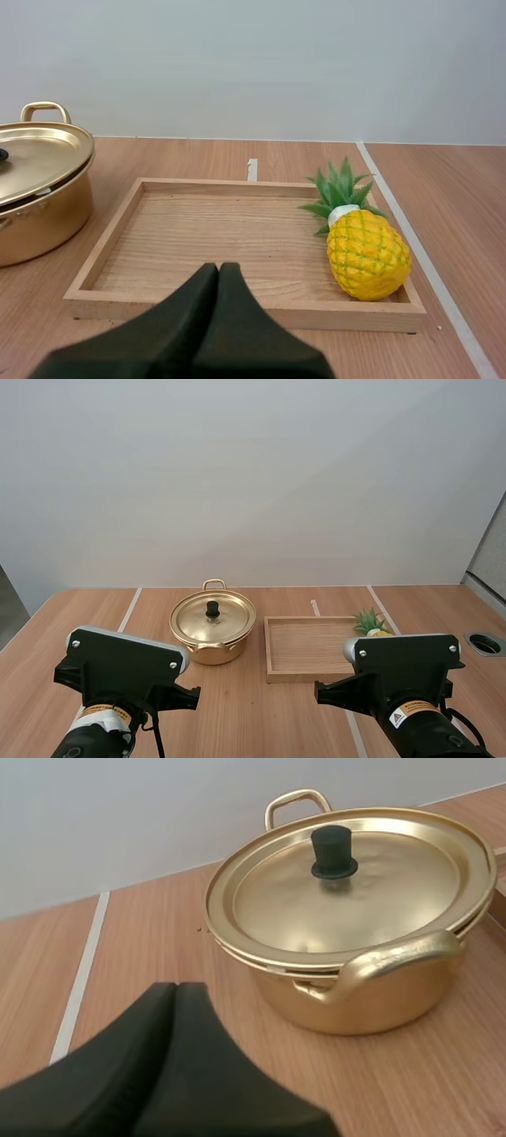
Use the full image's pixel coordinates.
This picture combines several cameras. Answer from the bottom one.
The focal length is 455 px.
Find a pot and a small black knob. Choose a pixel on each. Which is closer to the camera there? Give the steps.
Pot: at (363, 984), depth ~ 19.1 cm
Small black knob: at (333, 852), depth ~ 25.9 cm
Compare the depths: 19.1 < 25.9
Answer: pot
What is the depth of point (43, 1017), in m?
0.35
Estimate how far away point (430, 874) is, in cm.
25.1
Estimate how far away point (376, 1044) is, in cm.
25.3
